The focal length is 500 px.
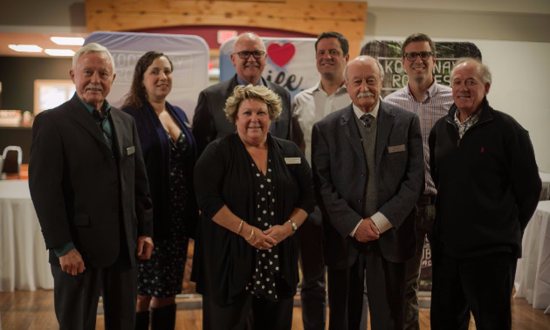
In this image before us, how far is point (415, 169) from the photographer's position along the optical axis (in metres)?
2.49

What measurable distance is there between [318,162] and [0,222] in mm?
3193

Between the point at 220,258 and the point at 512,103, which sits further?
the point at 512,103

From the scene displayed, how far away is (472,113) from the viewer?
99.3 inches

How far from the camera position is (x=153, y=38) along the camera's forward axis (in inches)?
158

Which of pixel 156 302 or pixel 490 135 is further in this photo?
pixel 156 302

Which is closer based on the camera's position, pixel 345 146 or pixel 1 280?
pixel 345 146

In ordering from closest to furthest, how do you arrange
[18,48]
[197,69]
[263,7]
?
1. [197,69]
2. [263,7]
3. [18,48]

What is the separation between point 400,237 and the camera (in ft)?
8.08

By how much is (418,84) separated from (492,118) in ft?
2.02

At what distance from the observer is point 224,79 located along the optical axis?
156 inches

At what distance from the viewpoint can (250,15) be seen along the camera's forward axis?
21.2 feet

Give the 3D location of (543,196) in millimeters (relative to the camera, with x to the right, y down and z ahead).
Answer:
(2492, 296, 4629)

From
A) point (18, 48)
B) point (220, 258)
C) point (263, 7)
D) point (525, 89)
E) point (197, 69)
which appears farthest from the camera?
point (18, 48)

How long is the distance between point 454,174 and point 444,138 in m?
0.20

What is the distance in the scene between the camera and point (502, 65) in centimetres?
484

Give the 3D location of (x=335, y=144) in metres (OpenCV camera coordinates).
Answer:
(0.31, -0.11, 2.56)

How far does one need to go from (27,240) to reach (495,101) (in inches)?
192

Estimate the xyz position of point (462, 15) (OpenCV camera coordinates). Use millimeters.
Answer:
(2548, -2037, 6785)

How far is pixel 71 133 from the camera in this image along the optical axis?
83.7 inches

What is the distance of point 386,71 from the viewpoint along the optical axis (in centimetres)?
426

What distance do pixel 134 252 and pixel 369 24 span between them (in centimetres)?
528

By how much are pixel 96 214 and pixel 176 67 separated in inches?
83.4
